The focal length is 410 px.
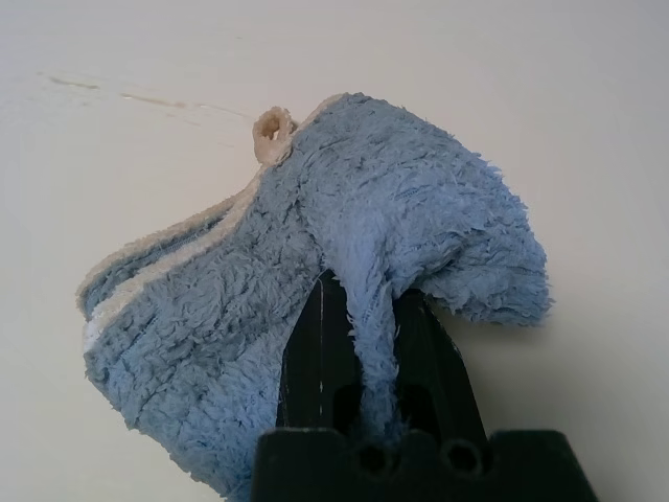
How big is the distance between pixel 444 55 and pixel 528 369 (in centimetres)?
14.9

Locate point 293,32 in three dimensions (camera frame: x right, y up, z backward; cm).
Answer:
(-1.9, 11.4, -21.4)

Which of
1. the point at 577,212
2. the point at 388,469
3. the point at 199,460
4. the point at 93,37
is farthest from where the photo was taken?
the point at 93,37

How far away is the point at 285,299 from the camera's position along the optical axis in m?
0.12

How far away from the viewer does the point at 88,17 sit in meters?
0.23

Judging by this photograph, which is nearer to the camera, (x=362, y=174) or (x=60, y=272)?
(x=362, y=174)

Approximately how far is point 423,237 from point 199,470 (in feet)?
0.26

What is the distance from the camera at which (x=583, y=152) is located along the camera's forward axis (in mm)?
173

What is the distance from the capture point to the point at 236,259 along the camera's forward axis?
118mm

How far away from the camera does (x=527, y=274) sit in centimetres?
11.1

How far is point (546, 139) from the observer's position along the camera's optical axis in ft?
0.58

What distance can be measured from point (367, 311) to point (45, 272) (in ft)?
0.47

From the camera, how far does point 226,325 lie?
109 mm

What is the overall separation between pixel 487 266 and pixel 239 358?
71 mm

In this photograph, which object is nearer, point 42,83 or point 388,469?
point 388,469

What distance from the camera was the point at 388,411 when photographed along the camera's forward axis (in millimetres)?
83

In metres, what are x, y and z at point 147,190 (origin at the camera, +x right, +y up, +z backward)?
(-0.078, 0.026, -0.177)

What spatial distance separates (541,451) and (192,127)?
18.4cm

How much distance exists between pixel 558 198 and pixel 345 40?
0.422 ft

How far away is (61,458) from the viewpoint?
0.14 metres

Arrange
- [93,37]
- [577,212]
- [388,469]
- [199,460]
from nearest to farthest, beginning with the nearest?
[388,469], [199,460], [577,212], [93,37]

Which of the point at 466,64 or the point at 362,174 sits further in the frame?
the point at 466,64

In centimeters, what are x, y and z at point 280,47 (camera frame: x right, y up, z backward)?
(-2.5, 10.4, -21.0)
